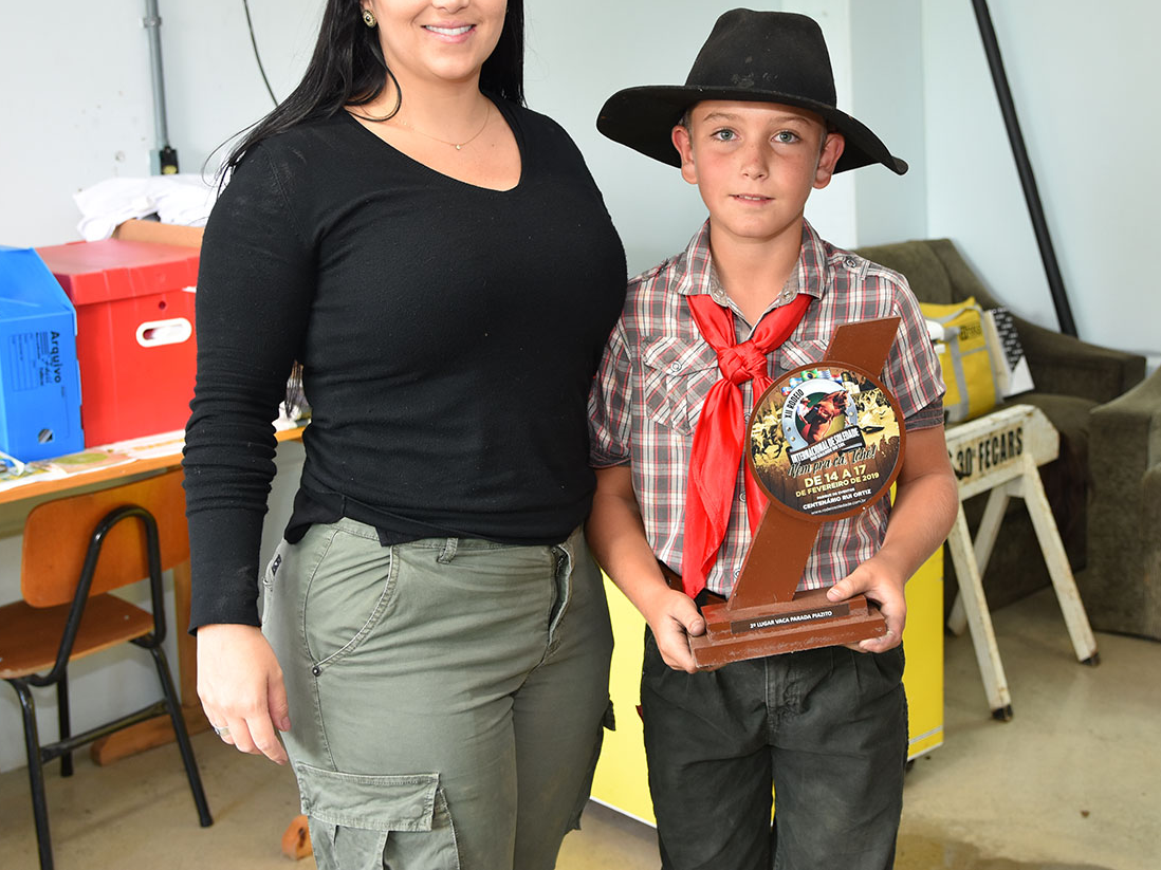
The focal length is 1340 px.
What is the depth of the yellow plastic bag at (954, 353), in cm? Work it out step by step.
Opposite edges: (949, 304), (975, 417)
Real size ≈ 30.9 cm
Size in the image = √((975 - 949)² + (417 - 304)²) = 116 px
Depth = focal length · real size / size in the image = 1340 · 30.9 / 116 = 356.9 cm
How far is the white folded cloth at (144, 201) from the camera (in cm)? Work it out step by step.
Opposite edges: (79, 211), (217, 193)
Real size ≈ 28.4 cm
Size in the image = √((217 - 79)² + (211 - 193)²) = 139 px
Depth = focal length · real size / size in the image = 1340 · 28.4 / 139 = 273.8 cm
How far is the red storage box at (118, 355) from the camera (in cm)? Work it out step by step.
Opposite edges: (114, 238), (114, 442)
Real size ≈ 37.5 cm
Size in the image = 442 - 238 = 204 px
Depth = focal length · real size / size in the image = 1340 · 37.5 / 204 = 246.3 cm
